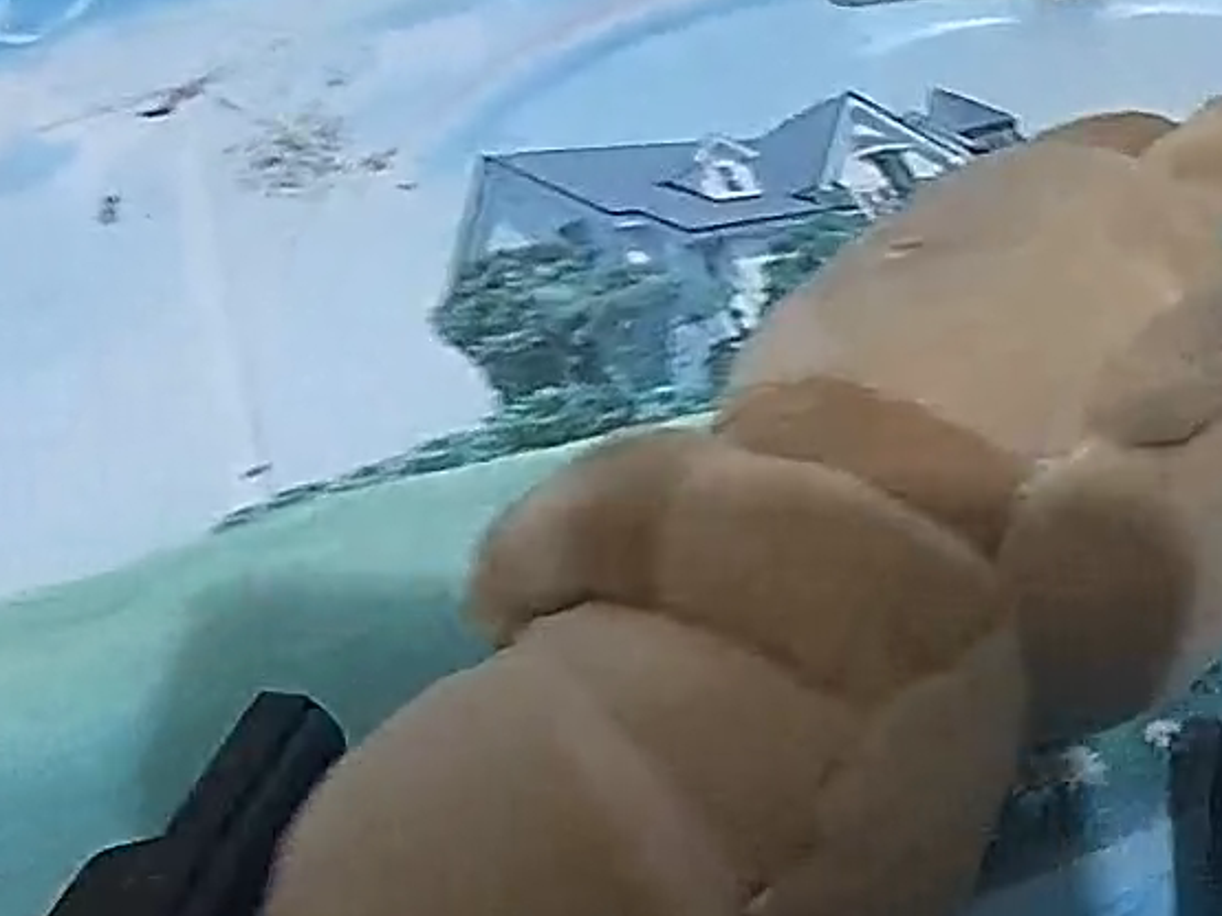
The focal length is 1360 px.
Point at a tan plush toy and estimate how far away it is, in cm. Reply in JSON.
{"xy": [813, 644], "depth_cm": 9.0}
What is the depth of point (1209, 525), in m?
0.097
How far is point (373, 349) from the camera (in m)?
0.155
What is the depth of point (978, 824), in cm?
9.3
